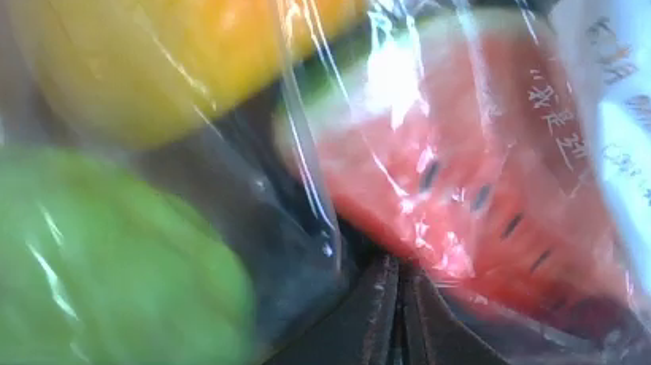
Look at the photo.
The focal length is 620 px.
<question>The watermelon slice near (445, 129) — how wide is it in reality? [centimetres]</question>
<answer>5.9 cm</answer>
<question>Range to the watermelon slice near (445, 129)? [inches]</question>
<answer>5.6 in</answer>
